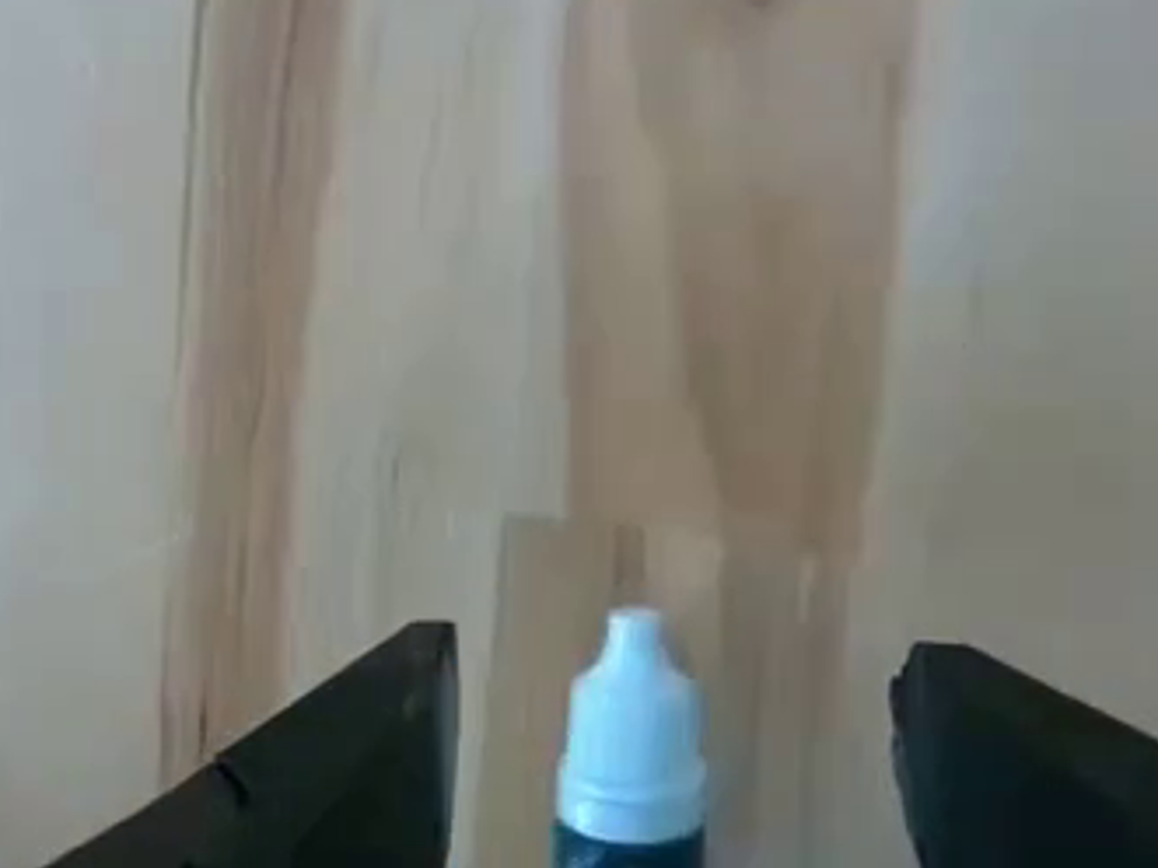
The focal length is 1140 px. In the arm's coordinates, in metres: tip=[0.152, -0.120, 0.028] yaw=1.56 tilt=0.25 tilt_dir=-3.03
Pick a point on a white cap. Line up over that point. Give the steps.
White cap: at (634, 736)
Going straight down, the gripper lands at: (669, 598)
Error right in the picture: about -0.005 m
Error up in the picture: about -0.013 m
Picture right, in the arm's axes = (cos(yaw), sin(yaw)) = (cos(1.56), sin(1.56)) = (0.011, 1.000)
Picture up, in the arm's axes = (-sin(yaw), cos(yaw)) = (-1.000, 0.011)
Move = error right * picture right + error up * picture up = -0.005 * (0.011, 1.000) + (-0.013) * (-1.000, 0.011) = (0.013, -0.005) m
Target = tip + move = (0.152, -0.120) + (0.013, -0.005) = (0.165, -0.125) m
Length of the move = sqrt(0.013^2 + (-0.005)^2) = 0.014 m
Lined up to begin with (within 0.02 m)? 0.014 < 0.02, so yes
